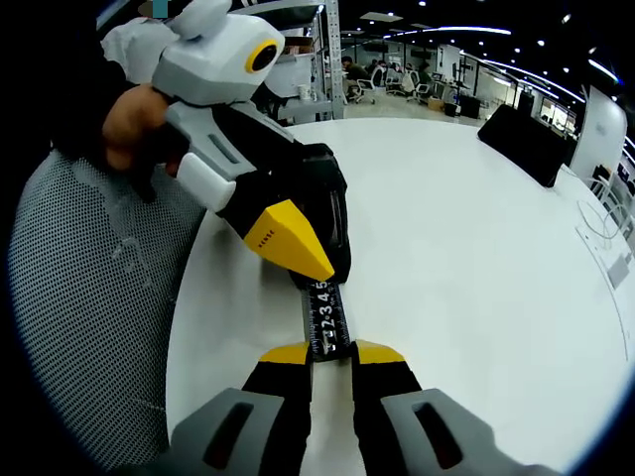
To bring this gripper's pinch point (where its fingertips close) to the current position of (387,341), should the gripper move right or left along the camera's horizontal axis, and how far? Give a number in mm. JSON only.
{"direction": "right", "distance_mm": 36}

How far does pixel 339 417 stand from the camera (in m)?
0.09

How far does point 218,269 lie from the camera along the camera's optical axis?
172mm

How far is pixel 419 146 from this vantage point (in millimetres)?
317

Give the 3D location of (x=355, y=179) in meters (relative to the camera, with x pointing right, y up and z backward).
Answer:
(0.037, 0.078, -0.248)

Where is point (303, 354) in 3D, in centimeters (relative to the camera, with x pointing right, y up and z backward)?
(-1.0, -5.1, -8.7)

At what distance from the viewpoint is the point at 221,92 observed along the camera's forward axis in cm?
9.5

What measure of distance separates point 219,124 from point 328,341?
0.15 meters

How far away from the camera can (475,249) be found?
0.532 feet

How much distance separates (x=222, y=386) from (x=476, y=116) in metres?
5.18

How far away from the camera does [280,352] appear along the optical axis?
0.09 meters

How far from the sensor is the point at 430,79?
10.119 ft

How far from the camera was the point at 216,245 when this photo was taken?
7.58 inches

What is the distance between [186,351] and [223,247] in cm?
10.6

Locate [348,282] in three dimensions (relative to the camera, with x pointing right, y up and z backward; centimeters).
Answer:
(1.7, -2.9, -15.5)

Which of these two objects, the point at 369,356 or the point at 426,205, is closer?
the point at 369,356

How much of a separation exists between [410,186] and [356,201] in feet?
0.24

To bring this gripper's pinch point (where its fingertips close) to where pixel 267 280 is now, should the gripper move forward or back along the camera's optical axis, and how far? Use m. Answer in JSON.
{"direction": "forward", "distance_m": 0.036}

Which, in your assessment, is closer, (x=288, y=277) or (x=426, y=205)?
(x=288, y=277)

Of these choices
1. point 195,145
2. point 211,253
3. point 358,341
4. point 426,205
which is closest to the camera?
point 195,145

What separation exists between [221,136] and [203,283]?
126 mm

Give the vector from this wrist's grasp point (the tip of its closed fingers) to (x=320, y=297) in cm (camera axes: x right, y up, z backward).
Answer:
(-0.7, 2.7, -0.7)

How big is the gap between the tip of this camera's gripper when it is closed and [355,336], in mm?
15

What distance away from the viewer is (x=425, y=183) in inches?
9.25

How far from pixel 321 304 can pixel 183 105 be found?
150mm

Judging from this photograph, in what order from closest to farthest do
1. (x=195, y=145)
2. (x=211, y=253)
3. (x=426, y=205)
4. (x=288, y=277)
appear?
(x=195, y=145) < (x=288, y=277) < (x=211, y=253) < (x=426, y=205)

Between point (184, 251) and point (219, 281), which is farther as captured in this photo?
point (184, 251)
